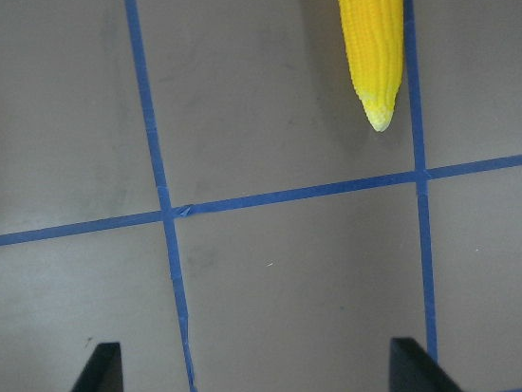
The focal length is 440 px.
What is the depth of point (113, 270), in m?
0.415
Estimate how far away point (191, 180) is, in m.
0.403
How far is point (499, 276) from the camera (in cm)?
42.7
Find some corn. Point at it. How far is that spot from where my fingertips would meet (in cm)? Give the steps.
Where the fingertips would meet: at (252, 350), depth ~ 16.0 cm
Corn: at (371, 39), depth ~ 34.9 cm
Forward = object depth - fingertip depth = 34.9 - 16.0 = 18.9 cm
Right of the fingertips ~ 10.8 cm
Down from the fingertips ~ -17.9 cm
Straight-line distance = sqrt(forward**2 + right**2 + down**2) = sqrt(18.9**2 + 10.8**2 + (-17.9)**2) = 28.2 cm
